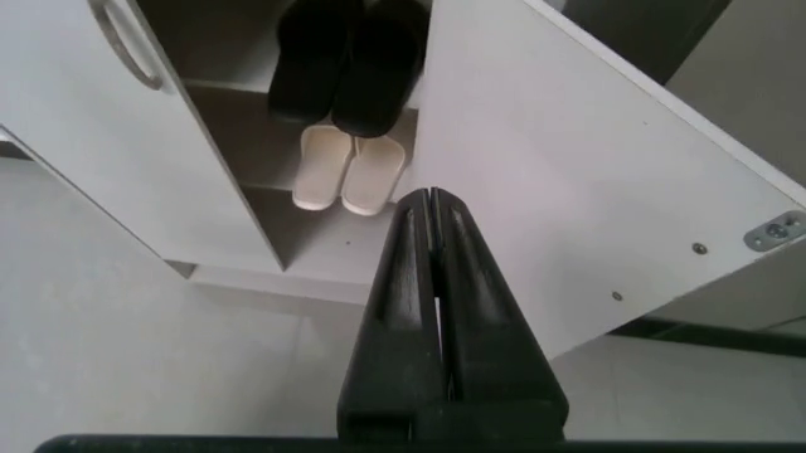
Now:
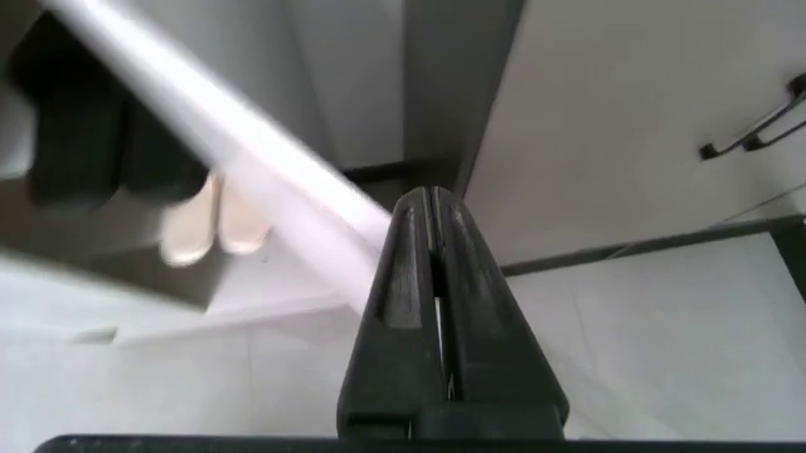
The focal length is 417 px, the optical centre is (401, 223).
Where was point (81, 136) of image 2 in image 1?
[304, 74]
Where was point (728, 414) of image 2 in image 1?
out of view
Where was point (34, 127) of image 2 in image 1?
[271, 62]
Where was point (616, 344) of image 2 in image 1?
[646, 422]
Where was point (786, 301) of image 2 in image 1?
out of view
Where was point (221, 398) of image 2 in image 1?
[264, 360]
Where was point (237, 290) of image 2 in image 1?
[316, 261]
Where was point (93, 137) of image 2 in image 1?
[313, 77]
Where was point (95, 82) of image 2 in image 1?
[323, 42]
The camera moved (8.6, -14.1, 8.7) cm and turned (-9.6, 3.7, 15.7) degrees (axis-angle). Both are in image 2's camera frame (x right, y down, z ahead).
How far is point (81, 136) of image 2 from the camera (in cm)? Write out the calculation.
Same point in image 1: (304, 74)
Lens distortion: small
With the camera's turn undone = (304, 74) rotated by (9.6, -3.7, -15.7) degrees = (216, 26)
Shift in x = 216 − 81 = 135 px
Pixels from centre = 216 − 401 = -185 px
Depth = (focal length × move right − pixels from centre × move ahead) ÷ shift = (417 × 8.6 − (-185) × 8.7) ÷ 135 = (3586.2 − (-1609.5)) ÷ 135 = 5195.7 ÷ 135 = 38.5 cm
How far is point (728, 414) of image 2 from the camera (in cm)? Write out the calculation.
Same point in image 1: out of view, so can't triangulate
Depth ≈ 90.3 cm
